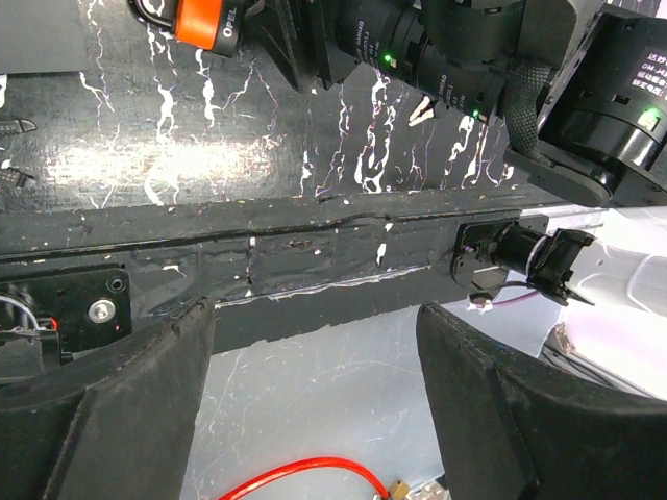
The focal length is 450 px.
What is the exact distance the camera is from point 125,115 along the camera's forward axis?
0.321 meters

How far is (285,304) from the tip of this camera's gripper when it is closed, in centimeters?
32.4

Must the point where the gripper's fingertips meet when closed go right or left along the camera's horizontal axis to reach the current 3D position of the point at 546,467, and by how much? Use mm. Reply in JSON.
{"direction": "right", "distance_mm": 38}

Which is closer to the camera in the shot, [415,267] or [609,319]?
[415,267]

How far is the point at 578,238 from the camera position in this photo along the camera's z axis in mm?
544

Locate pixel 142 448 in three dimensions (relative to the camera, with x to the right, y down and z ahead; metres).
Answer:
(-0.039, 0.040, 0.089)

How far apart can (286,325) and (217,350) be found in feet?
0.255

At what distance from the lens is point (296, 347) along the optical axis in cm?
50.1

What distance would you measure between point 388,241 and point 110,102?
323 mm

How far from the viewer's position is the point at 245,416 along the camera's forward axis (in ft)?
1.618

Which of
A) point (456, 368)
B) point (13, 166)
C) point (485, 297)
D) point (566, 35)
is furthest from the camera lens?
point (485, 297)

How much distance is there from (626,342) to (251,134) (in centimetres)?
76.6

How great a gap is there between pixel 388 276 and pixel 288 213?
0.168 meters

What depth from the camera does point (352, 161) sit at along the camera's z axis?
1.495ft

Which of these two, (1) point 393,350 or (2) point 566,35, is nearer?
(2) point 566,35

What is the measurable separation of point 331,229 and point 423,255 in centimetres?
15.3

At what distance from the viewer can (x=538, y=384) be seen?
7.9 centimetres

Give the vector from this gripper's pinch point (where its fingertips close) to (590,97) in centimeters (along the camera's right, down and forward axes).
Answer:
(12.8, -9.1, 6.6)

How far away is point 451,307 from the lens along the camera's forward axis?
2.124 feet

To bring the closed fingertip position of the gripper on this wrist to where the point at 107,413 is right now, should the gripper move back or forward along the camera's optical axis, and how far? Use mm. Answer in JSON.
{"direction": "back", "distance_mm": 74}

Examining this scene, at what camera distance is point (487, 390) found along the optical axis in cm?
8.7

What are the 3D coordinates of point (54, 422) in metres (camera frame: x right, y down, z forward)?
(-0.038, 0.024, 0.060)

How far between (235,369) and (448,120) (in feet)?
1.176

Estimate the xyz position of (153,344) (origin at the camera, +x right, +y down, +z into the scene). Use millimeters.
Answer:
(-40, 21, 99)

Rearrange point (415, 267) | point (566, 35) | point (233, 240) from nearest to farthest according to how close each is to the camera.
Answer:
point (566, 35)
point (233, 240)
point (415, 267)

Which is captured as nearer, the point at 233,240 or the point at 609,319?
the point at 233,240

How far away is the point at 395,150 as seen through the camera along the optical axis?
0.483 metres
